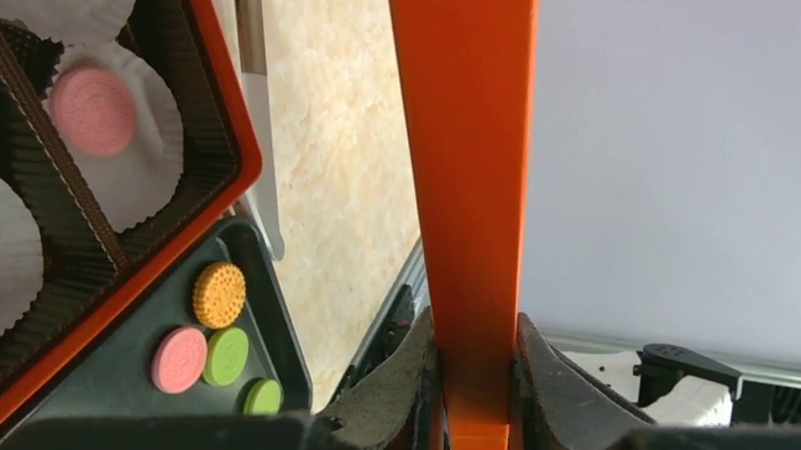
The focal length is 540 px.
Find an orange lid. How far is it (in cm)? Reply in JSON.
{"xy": [470, 135], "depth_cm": 7.7}
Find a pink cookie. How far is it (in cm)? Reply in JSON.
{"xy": [93, 109], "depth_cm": 27.0}
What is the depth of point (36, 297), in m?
0.243
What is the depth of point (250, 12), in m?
0.395
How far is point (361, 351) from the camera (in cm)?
68.1
